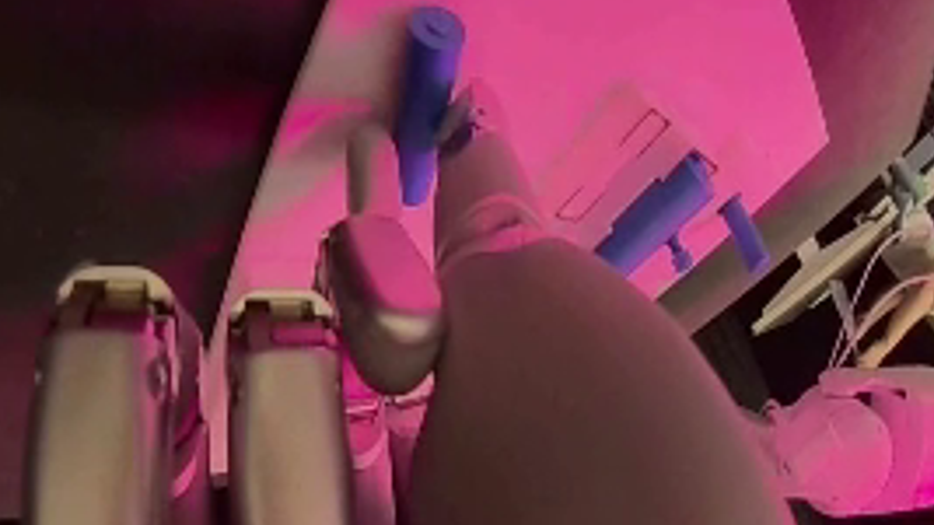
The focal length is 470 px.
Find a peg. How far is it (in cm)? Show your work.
Location: (425, 82)
Endpoints: (412, 205), (438, 7)
Size in pixels = sqrt((438 - 412)**2 + (205 - 7)**2) = 200 px
Physical size ~ 5.1 cm
Distance from the camera = focal length * physical size / size in pixels = 470 * 5.1 / 200 = 12.0 cm
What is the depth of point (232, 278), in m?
0.153
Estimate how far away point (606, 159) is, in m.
0.174
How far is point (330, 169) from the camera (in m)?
0.135
